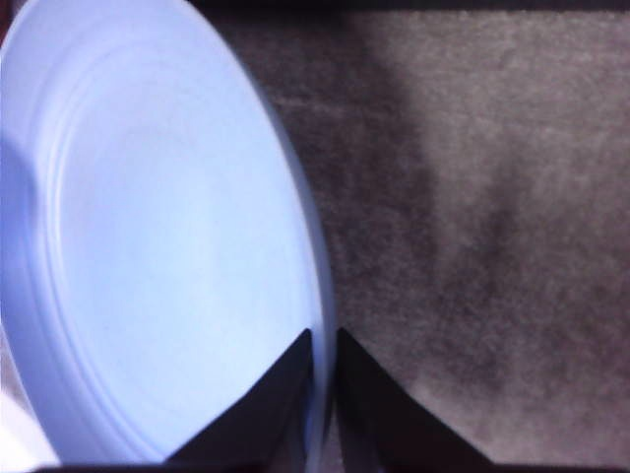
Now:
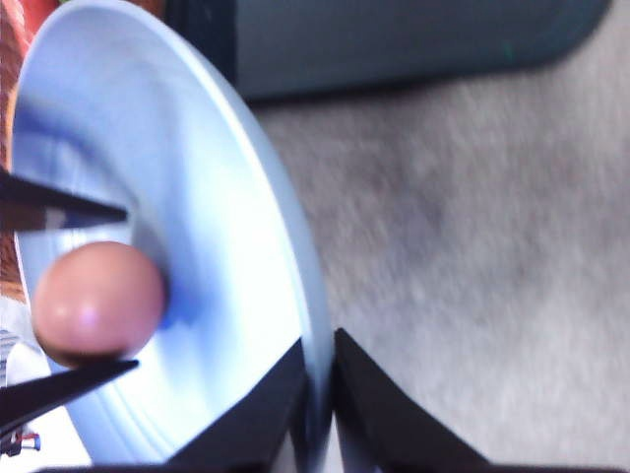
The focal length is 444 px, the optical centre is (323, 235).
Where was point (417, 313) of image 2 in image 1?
hidden
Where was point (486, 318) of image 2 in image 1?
[491, 428]
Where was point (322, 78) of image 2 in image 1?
out of view
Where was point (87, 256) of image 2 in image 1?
out of view
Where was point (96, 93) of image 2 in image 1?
out of view
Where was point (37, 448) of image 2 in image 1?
out of view
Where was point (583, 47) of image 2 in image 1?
out of view
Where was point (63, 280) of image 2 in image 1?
out of view
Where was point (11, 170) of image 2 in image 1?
out of view
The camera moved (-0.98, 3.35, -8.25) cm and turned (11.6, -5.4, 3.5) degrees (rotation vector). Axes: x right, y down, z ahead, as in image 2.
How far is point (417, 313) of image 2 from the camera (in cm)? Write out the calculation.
Match in image 1: hidden, so can't triangulate
Depth by eye ≈ 19.7 cm
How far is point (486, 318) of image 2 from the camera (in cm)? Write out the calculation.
Match in image 1: (491, 428)
Lens distortion: small
Without the rotation = (491, 428) rotated by (-11.6, 5.4, -3.5) degrees = (582, 545)
Disparity in y = 545 - 318 = 227 px
Pixels from centre = 545 - 235 = 310 px
Depth = (focal length · move down - pixels from centre · move ahead) / disparity = (444 · 3.35 - 310 · (-8.25)) / 227 = (1487.4 - (-2557.5)) / 227 = 4044.9 / 227 = 17.8 cm
